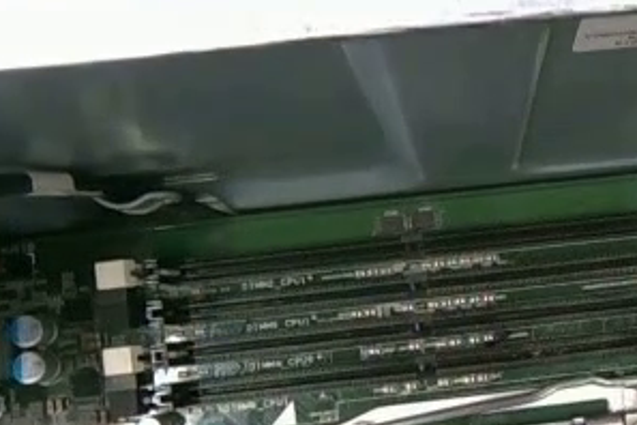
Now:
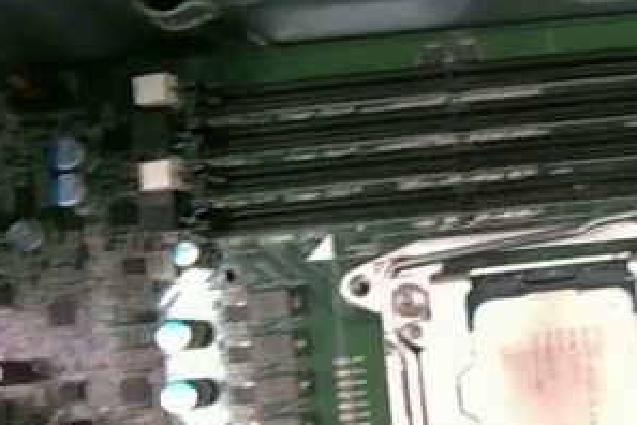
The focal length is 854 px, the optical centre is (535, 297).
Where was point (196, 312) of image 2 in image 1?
out of view
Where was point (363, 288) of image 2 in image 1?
out of view
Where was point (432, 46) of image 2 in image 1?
[390, 213]
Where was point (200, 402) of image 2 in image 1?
out of view
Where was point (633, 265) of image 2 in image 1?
out of view
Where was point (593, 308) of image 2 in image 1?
out of view
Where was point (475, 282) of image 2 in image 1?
out of view
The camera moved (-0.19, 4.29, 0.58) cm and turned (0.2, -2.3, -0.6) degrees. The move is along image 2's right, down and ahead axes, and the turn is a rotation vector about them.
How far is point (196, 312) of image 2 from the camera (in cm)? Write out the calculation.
Match in image 1: out of view, so can't triangulate
Depth: about 21.3 cm
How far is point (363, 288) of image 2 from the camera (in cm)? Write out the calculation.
Match in image 1: out of view, so can't triangulate
Depth: about 21.6 cm
